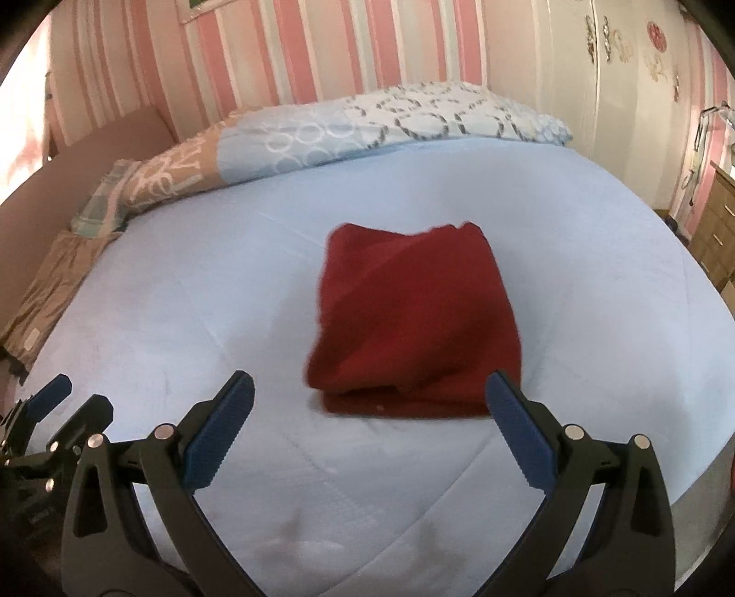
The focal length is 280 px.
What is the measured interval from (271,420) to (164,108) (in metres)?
2.209

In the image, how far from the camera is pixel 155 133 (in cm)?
127.7

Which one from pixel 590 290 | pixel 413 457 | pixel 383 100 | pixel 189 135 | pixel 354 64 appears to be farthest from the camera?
pixel 189 135

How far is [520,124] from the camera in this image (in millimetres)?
749

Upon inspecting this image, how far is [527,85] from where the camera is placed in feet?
3.084

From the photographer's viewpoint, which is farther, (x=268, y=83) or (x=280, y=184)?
(x=268, y=83)

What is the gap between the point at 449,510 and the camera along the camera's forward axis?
0.633ft

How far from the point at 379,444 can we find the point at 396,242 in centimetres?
24.0

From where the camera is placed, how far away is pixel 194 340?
0.370m

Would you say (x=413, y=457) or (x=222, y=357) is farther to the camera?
(x=222, y=357)

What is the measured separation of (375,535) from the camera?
0.613ft

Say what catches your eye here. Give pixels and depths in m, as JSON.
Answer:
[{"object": "red cloth", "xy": [413, 316], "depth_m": 0.267}, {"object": "bed", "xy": [183, 294], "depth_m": 0.461}]

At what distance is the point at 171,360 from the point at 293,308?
0.214 m

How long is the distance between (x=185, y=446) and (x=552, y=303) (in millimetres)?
409

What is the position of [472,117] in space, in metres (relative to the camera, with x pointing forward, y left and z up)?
(0.760, -0.348, 0.586)

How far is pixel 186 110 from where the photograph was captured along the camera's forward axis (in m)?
1.339

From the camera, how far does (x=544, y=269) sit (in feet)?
1.234

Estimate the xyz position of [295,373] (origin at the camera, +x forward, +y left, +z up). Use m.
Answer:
(0.313, 0.083, -0.091)
